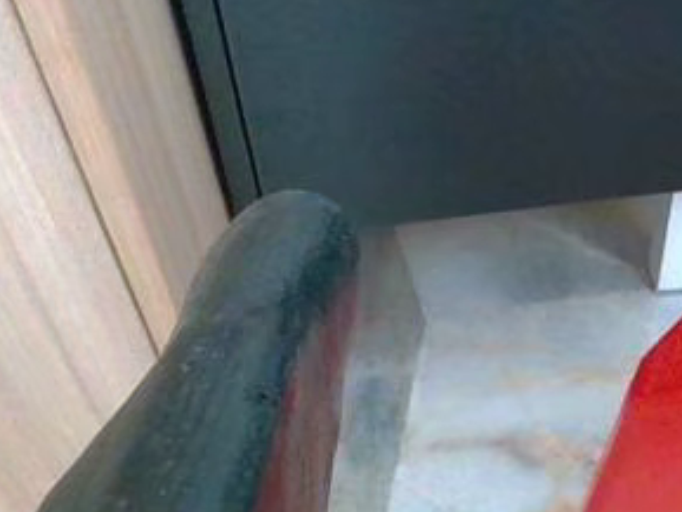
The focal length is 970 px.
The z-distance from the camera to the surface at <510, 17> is 0.56 metres.
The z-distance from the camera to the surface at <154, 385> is 0.07 metres.
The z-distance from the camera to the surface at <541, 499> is 0.76 metres.
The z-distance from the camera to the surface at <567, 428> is 0.81 metres.
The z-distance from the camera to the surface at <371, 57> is 0.58 metres.
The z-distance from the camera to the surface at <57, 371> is 0.50 metres.
